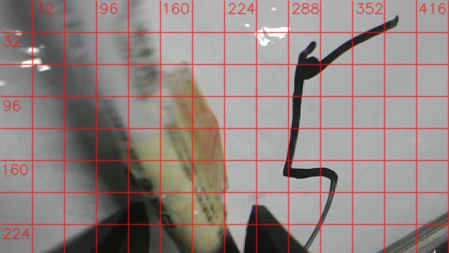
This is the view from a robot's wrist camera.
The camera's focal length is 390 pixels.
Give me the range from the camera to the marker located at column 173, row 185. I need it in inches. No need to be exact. Approx. 3 inches.
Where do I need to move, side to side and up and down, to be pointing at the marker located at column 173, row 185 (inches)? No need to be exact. Left 0 inches / up 1 inch.
